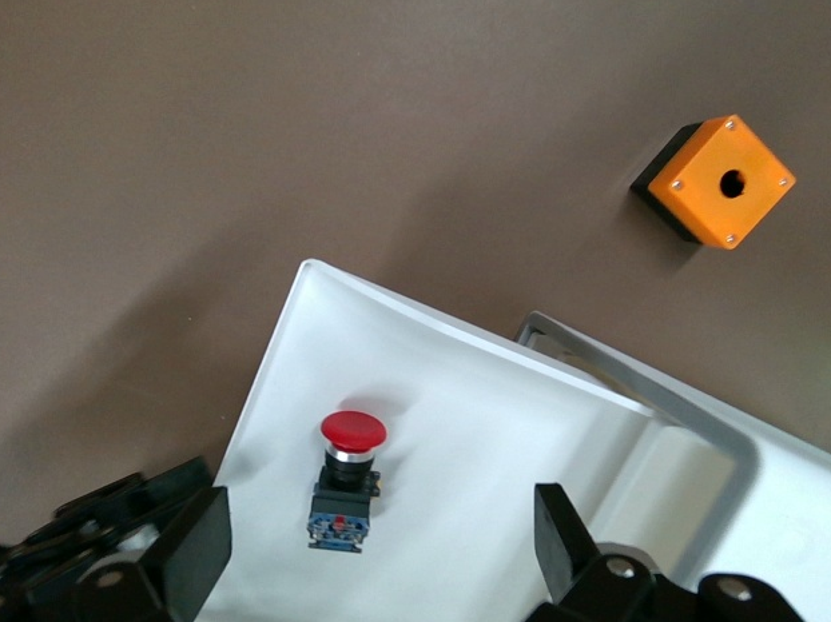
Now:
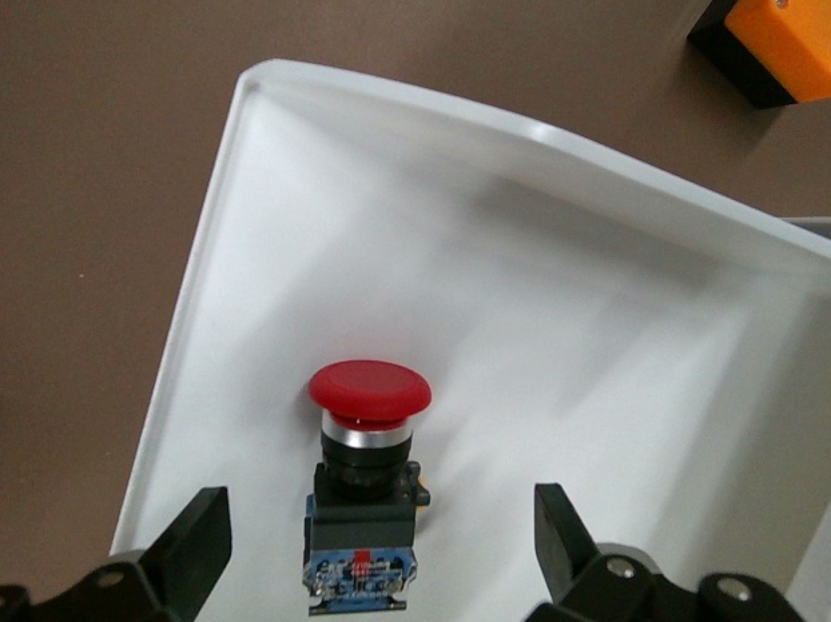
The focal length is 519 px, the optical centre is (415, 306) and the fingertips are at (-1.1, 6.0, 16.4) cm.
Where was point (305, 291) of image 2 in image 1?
[327, 375]
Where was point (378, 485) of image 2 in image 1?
[352, 482]
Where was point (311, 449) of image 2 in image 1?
[320, 457]
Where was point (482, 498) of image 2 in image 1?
[418, 498]
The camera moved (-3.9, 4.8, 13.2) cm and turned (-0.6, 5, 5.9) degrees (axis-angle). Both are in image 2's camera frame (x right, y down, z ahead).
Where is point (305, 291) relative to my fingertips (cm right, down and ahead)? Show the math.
Match in image 1: (327, 375)
Lens distortion: small
Without the rotation = (327, 375) rotated by (0.6, -5, -5.9) degrees = (287, 382)
Parallax in y = 382 - 291 = 91 px
Pixels from centre = 382 - 306 = 76 px
Depth = (focal length * move down - pixels from centre * move ahead) / parallax = (519 * 4.8 - 76 * 13.2) / 91 = (2491.2 - 1003.2) / 91 = 1488 / 91 = 16.4 cm
Right of the camera = (x - centre x) * depth / focal length = (305 - 415) * 16.4 / 519 = -3.5 cm
Down from the camera = (y - centre y) * depth / focal length = (291 - 306) * 16.4 / 519 = -0.5 cm
From the fingertips = (right, down, depth) - fingertips = (-3.5, -0.5, 16.4) - (-1.1, 6.0, 16.4) = (-2.4, -6.5, 0.0) cm
Between the fingers? no
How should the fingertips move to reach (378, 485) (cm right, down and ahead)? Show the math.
Match in image 1: (352, 482)
Lens distortion: small
Without the rotation = (352, 482) rotated by (0.6, -5, -5.9) degrees = (324, 486)
Parallax in x = 324 - 378 = -54 px
Pixels from centre = 324 - 415 = -91 px
Depth = (focal length * move right - pixels from centre * move ahead) / parallax = (519 * (-3.9) - (-91) * 13.2) / (-54) = (-2024.1 - (-1201.2)) / (-54) = -822.9 / (-54) = 15.2 cm
Right of the camera = (x - centre x) * depth / focal length = (378 - 415) * 15.2 / 519 = -1.1 cm
Down from the camera = (y - centre y) * depth / focal length = (485 - 306) * 15.2 / 519 = 5.2 cm
From the fingertips = (right, down, depth) - fingertips = (-1.1, 5.2, 15.2) - (-1.1, 6.0, 16.4) = (0.0, -0.8, -1.2) cm
Between the fingers? yes
